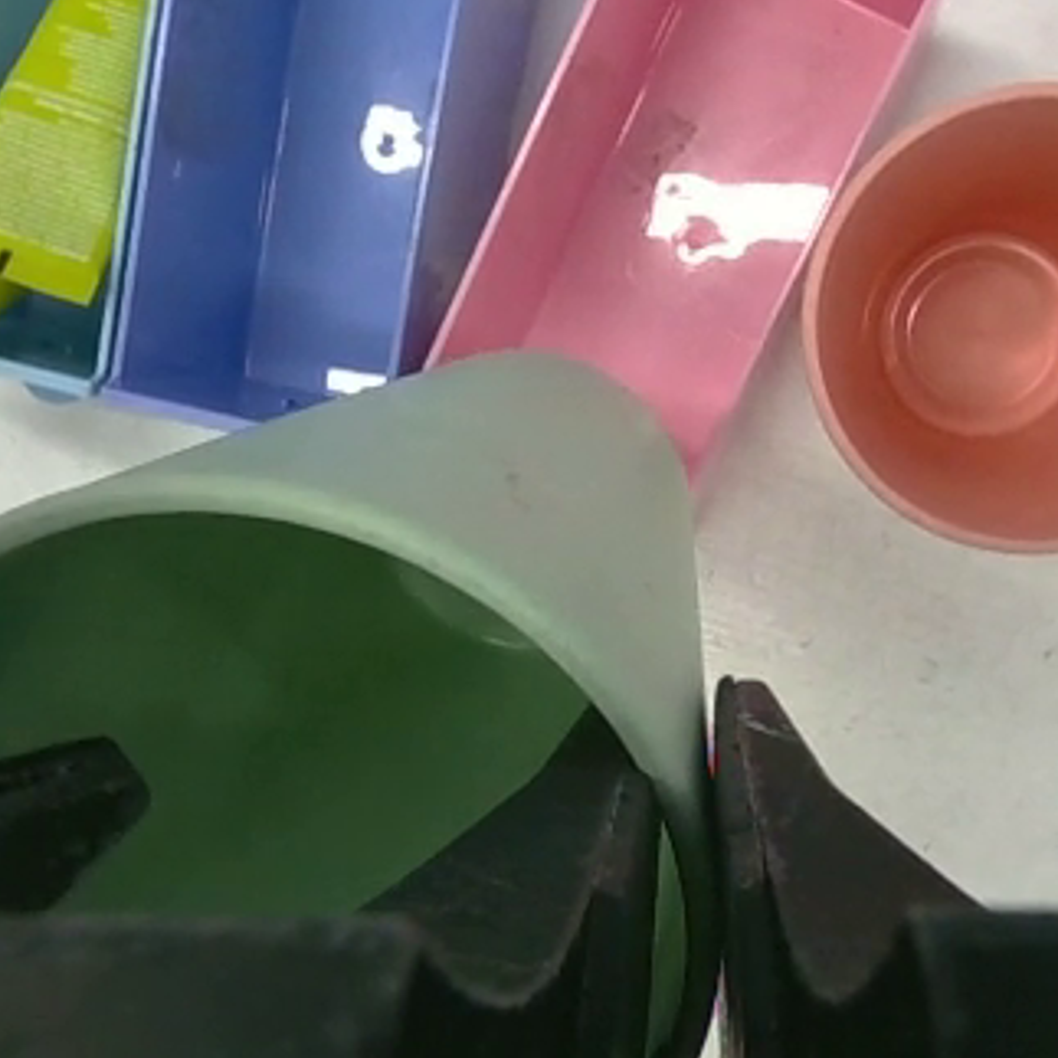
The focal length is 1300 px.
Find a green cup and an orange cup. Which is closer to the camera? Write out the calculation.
Green cup: pixel (339, 617), depth ≈ 19.9 cm
Orange cup: pixel (1036, 306), depth ≈ 36.2 cm
Depths: 19.9 < 36.2
Closer: green cup
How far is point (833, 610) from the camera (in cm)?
38.7
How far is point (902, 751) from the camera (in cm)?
39.1
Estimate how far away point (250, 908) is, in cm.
16.3
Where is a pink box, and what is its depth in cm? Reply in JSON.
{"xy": [755, 21], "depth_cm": 36.2}
